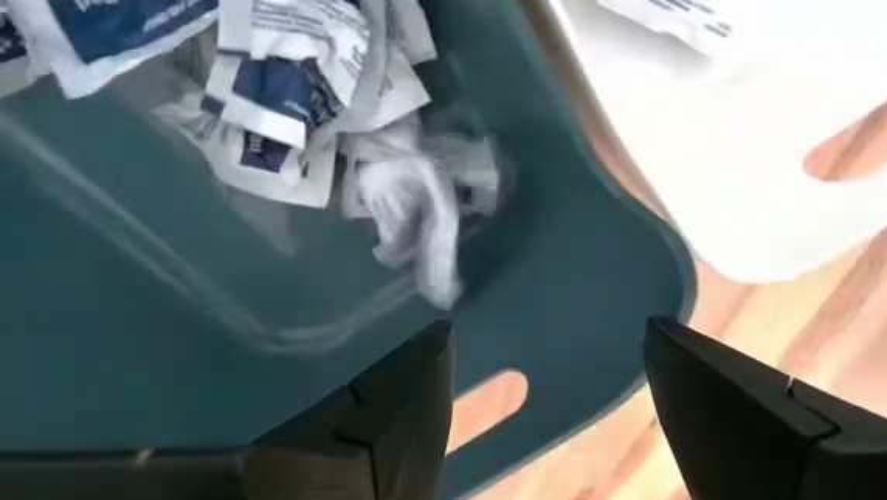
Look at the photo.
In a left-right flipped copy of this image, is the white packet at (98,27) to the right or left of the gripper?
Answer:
right
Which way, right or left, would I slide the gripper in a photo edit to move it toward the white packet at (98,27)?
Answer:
left
